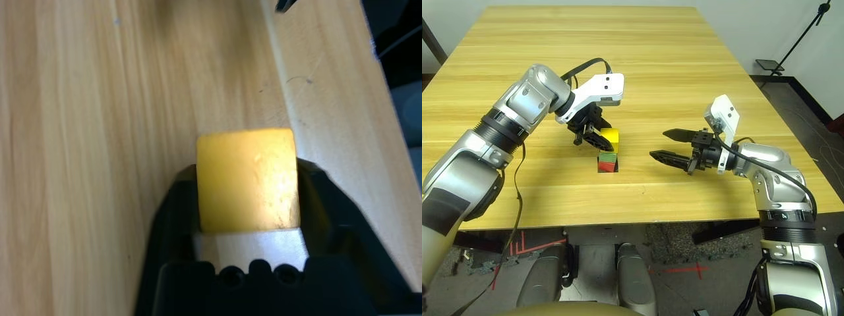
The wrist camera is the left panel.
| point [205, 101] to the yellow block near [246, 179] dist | 146 mm. |
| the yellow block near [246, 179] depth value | 102 mm. |
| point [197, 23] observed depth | 248 mm. |
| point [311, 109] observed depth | 228 mm. |
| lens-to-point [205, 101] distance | 234 mm. |
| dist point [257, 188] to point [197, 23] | 206 mm. |
